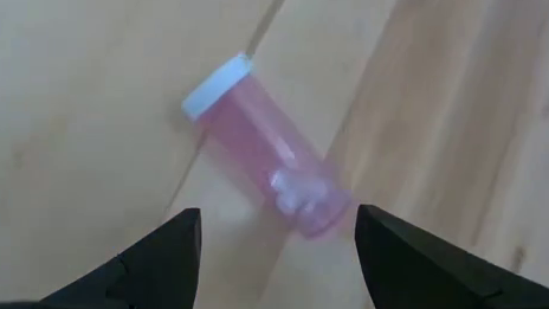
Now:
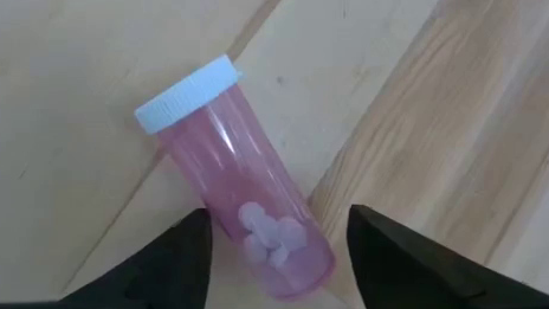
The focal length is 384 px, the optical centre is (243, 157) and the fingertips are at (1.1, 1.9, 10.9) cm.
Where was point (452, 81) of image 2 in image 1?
[420, 60]
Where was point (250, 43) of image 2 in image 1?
[260, 43]
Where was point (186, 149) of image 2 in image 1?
[222, 130]
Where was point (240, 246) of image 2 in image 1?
[275, 204]
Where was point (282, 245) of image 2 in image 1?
[309, 198]
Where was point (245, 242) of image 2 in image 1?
[278, 200]
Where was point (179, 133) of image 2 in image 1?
[215, 116]
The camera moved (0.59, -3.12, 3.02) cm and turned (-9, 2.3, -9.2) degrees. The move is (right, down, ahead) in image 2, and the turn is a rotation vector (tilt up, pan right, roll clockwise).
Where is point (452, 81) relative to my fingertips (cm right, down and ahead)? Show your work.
Same point in image 1: (420, 60)
Lens distortion: small
Corrected for the turn = (420, 60) rotated by (9, -2.3, 9.2) degrees = (428, 25)
Disparity in y = 25 - 81 = -56 px
Pixels from centre = 25 - 157 = -132 px
Depth = (focal length * move down - pixels from centre * move ahead) / disparity = (384 * (-3.12) - (-132) * 3.02) / (-56) = (-1198.08 - (-398.64)) / (-56) = -799.44 / (-56) = 14.3 cm
Right of the camera = (x - centre x) * depth / focal length = (452 - 243) * 14.3 / 384 = 7.8 cm
Down from the camera = (y - centre y) * depth / focal length = (81 - 157) * 14.3 / 384 = -2.8 cm
From the fingertips = (right, down, depth) - fingertips = (7.8, -2.8, 14.3) - (1.1, 1.9, 10.9) = (6.7, -4.7, 3.4) cm
Between the fingers? no
